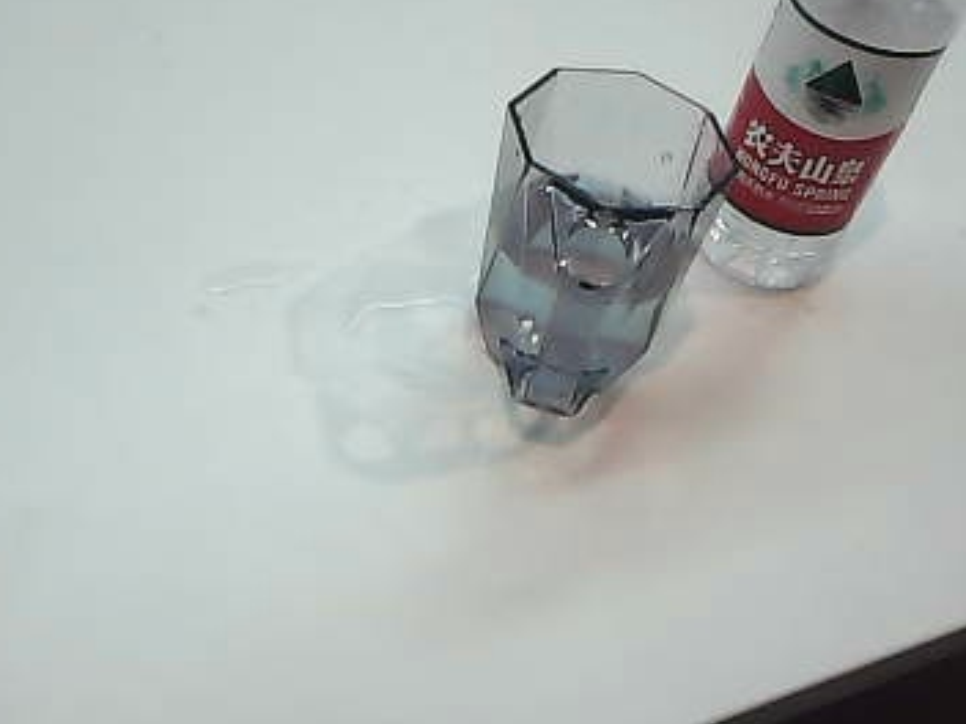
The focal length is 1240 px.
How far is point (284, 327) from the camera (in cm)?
47.7
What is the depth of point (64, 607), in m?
0.38
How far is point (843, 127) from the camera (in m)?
0.48
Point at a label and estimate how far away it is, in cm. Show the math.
Pixel: (821, 111)
Opposite edges: (745, 90), (885, 152)
Size in the image = √((885 - 745)² + (152 - 90)²) = 153 px
Physical size ≈ 6.0 cm
Distance = focal length · physical size / size in the image = 1240 · 6.0 / 153 = 48.6 cm
